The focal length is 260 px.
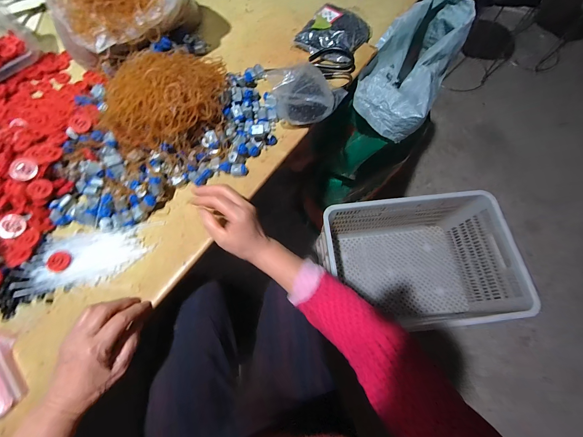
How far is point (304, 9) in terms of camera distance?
626 mm

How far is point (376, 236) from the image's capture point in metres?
1.15

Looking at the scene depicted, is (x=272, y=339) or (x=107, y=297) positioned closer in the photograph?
(x=107, y=297)

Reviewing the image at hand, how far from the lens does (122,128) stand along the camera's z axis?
0.42 m

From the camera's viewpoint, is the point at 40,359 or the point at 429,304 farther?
the point at 429,304

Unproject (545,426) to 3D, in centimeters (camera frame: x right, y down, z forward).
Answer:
(91.1, 74.5, 94.3)

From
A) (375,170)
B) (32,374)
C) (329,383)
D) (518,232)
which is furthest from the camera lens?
(518,232)

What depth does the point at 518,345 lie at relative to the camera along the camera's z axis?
1006 mm

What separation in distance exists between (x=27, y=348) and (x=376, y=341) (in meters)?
0.49

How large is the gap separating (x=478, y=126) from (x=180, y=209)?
1583 millimetres

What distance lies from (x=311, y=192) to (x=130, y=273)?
634 mm

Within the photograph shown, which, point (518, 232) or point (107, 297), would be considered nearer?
point (107, 297)

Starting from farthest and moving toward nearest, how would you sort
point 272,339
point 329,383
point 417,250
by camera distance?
1. point 417,250
2. point 272,339
3. point 329,383

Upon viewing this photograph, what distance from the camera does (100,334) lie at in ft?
1.09

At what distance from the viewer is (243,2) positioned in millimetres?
643

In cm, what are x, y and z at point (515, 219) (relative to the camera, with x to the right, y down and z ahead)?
(104.1, 0.5, 122.5)

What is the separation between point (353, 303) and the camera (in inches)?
14.53

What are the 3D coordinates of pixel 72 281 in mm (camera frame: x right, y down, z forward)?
(-337, 97, 406)

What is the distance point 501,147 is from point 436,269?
716mm

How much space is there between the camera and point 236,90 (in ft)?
1.60

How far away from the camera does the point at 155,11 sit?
46.9 centimetres

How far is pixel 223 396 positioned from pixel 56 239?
1.233ft

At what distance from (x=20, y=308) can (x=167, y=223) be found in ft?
0.79
